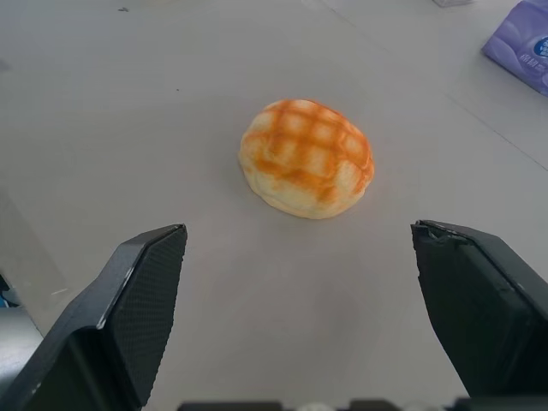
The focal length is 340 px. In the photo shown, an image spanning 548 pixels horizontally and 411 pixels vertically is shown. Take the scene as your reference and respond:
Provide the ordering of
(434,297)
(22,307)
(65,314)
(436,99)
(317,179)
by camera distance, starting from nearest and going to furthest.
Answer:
(65,314) < (434,297) < (22,307) < (317,179) < (436,99)

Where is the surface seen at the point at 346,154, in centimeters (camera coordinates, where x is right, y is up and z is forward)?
(4.9, 3.3, 21.8)

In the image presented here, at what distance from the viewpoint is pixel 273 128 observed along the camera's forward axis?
0.216 metres

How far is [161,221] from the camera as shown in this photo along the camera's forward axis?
0.660ft

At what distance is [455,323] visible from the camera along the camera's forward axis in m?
0.076

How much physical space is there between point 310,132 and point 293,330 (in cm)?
12.0

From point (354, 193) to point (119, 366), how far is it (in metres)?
0.193

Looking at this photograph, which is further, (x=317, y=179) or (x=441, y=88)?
(x=441, y=88)

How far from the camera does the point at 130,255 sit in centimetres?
7.2

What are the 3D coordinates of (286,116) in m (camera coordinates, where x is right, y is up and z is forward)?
(0.011, 0.057, 0.219)

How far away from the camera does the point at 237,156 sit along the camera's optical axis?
244mm

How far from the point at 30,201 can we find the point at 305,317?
0.170 meters

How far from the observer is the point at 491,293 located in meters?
0.065

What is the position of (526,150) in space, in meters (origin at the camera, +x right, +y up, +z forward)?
(0.255, 0.055, 0.333)

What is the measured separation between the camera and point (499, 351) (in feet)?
0.207

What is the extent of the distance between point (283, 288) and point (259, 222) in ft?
0.156

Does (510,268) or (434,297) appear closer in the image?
(510,268)

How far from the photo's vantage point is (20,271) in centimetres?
17.3

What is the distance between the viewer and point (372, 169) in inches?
9.45

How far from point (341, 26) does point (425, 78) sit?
0.366 feet

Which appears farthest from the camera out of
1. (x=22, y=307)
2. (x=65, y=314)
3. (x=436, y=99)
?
(x=436, y=99)

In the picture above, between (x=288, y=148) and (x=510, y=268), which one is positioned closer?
(x=510, y=268)
